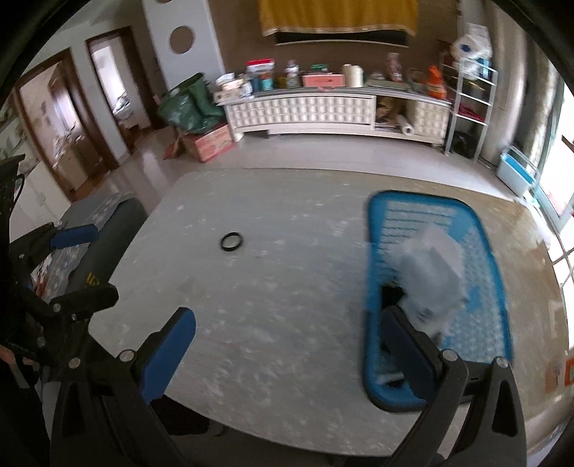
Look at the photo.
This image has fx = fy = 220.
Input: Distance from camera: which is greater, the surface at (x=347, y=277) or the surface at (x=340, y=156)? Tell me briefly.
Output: The surface at (x=340, y=156).
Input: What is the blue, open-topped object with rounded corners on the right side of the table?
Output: A blue plastic bin
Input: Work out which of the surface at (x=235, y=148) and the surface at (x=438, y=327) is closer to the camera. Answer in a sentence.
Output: That's the surface at (x=438, y=327).
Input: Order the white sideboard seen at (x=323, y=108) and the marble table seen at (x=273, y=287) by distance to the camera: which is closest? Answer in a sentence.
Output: The marble table is closer to the camera.
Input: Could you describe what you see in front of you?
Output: I see a marble-patterned table with a small dark ring and a blue bin holding a whitish plastic-looking item, with a white sideboard covered in assorted items against the far wall and black gripper parts at the edges of the view.
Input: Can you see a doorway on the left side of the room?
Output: Yes, there is a doorway with a dark wooden frame on the left.
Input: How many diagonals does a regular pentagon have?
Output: A regular pentagon has five diagonals.
